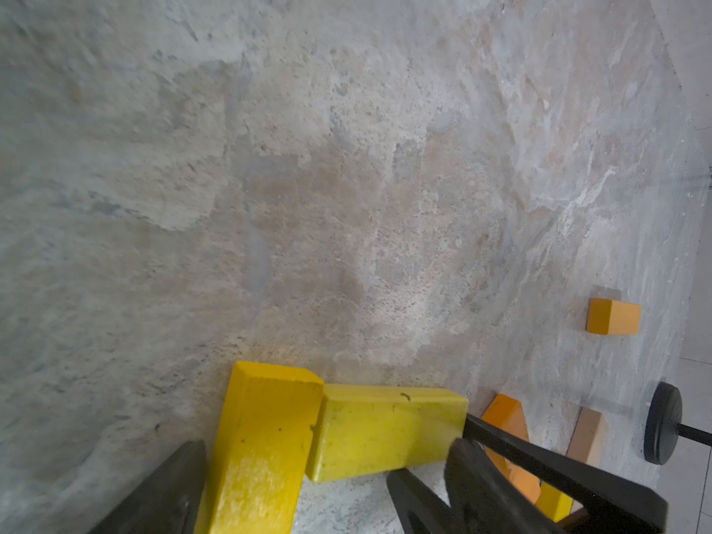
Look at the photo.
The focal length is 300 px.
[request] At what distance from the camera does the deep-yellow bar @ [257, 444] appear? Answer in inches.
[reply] 3.2 in
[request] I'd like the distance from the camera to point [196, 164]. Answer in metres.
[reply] 0.083 m
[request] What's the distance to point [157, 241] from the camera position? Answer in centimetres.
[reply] 7.8 cm
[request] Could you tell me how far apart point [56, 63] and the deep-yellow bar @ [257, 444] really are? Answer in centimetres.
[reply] 10.3 cm
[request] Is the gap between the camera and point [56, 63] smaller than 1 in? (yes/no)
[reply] No
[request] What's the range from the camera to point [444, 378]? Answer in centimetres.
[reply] 16.1 cm
